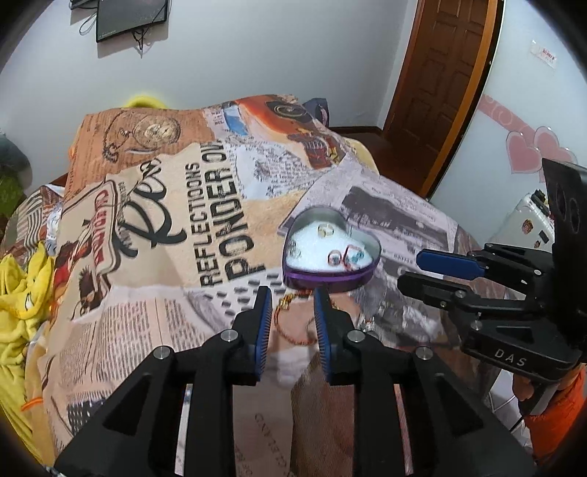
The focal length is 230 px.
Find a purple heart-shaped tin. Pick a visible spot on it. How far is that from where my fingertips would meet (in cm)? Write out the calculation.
Where the fingertips would meet: pixel (293, 295), depth ~ 13.1 cm
Purple heart-shaped tin: pixel (347, 280), depth ~ 20.5 cm
Ahead = object depth - fingertip depth = 20.5 - 13.1 = 7.4 cm
Right of the fingertips ~ 5.0 cm
Down from the fingertips ~ 0.6 cm
Distance = sqrt(ahead**2 + right**2 + down**2) = sqrt(7.4**2 + 5.0**2 + 0.6**2) = 9.0 cm
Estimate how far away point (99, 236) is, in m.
0.212
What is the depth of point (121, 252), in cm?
19.6
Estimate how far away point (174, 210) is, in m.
0.267
